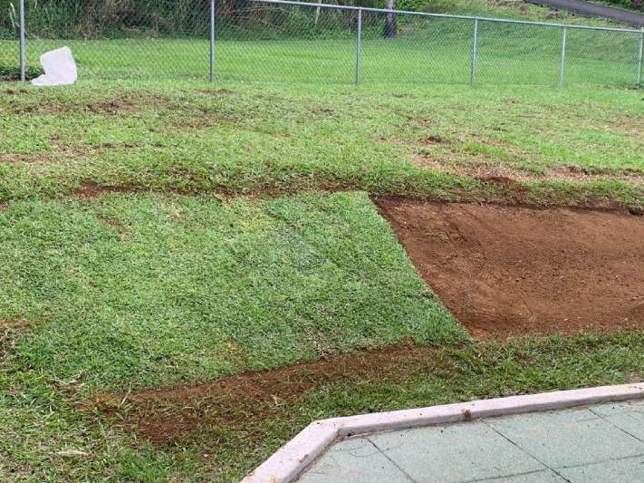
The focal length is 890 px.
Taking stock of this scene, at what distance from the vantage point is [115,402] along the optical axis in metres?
4.96

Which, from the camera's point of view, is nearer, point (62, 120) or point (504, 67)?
point (62, 120)

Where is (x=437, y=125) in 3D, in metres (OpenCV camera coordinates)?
(1.44, -1.44, 11.03)

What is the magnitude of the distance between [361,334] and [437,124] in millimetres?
5514

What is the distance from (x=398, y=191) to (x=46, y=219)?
312cm

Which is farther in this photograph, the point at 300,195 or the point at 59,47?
the point at 59,47

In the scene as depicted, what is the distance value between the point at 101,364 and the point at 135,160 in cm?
302

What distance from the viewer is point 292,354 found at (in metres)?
5.75

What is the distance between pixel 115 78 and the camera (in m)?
12.5

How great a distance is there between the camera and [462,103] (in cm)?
1315

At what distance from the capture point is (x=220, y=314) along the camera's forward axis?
595cm

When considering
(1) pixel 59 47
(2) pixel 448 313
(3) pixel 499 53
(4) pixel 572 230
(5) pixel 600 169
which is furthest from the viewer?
(3) pixel 499 53

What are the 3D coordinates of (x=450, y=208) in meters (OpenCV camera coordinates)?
(1.16, -0.29, 7.98)

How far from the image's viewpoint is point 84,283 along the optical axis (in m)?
5.93

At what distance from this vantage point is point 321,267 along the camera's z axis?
6750 mm

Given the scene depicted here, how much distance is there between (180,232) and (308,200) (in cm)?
133

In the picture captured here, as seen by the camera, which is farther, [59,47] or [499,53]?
[499,53]

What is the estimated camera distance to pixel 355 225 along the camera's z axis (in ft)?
24.3

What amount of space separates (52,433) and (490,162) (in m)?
5.94

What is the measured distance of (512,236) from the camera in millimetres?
7730

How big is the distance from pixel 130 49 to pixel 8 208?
7.84 m

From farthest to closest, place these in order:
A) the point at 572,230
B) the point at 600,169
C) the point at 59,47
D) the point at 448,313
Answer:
the point at 59,47
the point at 600,169
the point at 572,230
the point at 448,313

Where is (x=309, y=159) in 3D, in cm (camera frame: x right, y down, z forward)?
(-12, -78, 851)
